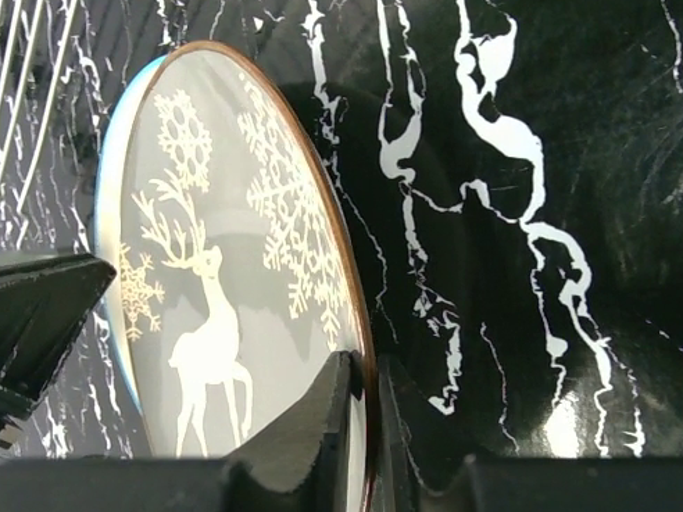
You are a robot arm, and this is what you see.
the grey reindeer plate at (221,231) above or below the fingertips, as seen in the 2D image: above
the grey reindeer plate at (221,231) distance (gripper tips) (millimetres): 103
